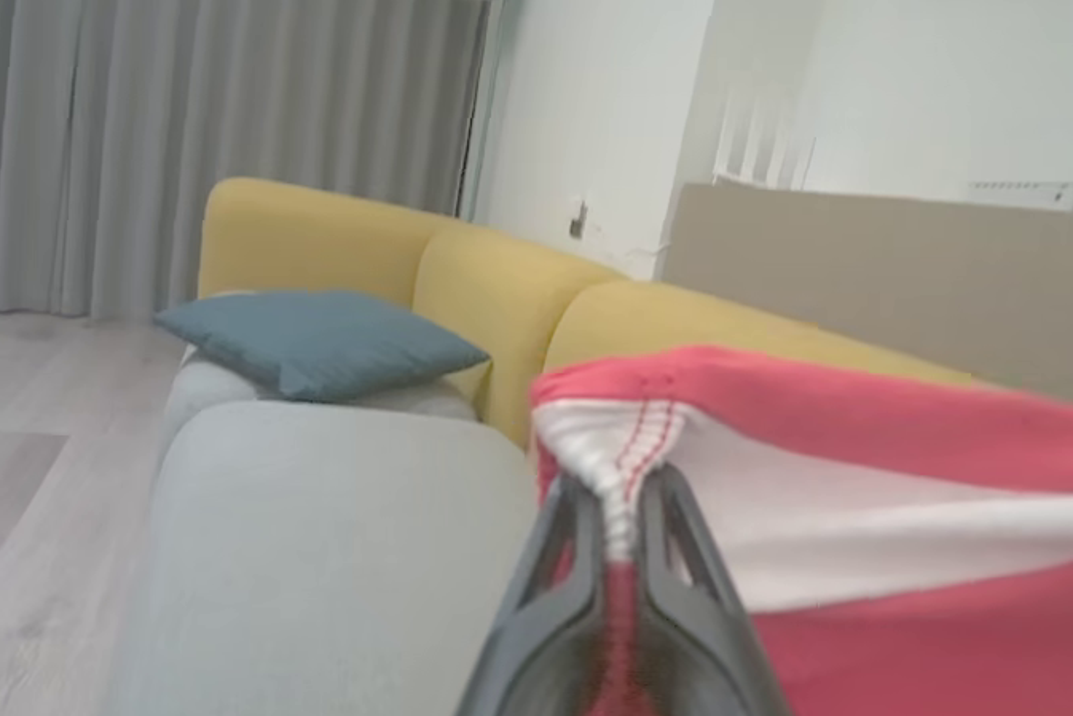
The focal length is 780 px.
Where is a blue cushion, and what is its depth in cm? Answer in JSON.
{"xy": [321, 340], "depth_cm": 145.3}
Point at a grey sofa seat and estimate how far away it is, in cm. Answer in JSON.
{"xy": [313, 609], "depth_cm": 70.6}
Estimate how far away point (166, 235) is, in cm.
307.9
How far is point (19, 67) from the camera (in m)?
2.726
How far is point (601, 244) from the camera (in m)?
2.060
